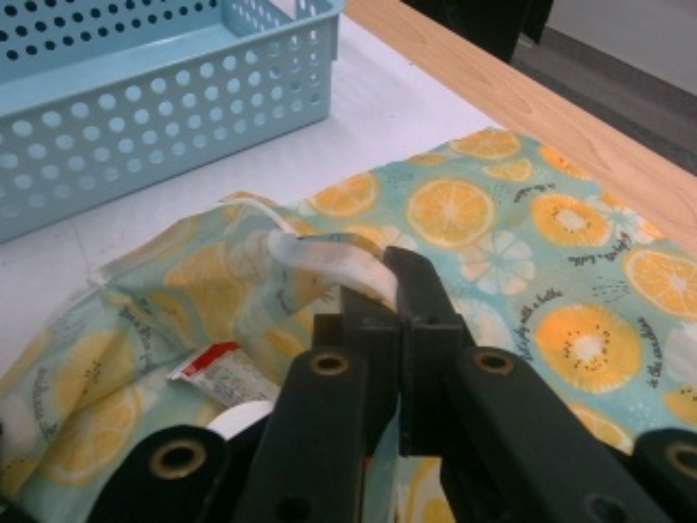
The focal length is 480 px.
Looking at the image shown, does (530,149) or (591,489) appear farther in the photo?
(530,149)

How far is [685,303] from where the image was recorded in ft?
0.78

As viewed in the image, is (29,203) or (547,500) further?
(29,203)

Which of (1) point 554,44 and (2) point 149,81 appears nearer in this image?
(2) point 149,81

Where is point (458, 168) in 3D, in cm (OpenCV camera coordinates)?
(7.1, -6.0, 30.7)

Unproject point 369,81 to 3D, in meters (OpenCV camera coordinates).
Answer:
(0.017, -0.152, 0.400)

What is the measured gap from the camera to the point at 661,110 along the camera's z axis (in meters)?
1.44

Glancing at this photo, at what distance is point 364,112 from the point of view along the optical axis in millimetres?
372

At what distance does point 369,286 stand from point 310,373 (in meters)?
0.03

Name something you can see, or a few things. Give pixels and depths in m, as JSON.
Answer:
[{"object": "small tube", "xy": [229, 378], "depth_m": 0.214}]

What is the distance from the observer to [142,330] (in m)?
0.22

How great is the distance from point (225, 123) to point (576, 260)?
23.2 centimetres

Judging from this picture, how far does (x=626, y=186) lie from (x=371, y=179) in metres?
0.19

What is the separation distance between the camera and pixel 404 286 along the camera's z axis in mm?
95

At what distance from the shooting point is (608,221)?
0.28 m

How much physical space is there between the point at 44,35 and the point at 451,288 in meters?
0.39

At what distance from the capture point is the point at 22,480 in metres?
0.19

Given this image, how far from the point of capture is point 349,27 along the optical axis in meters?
0.46
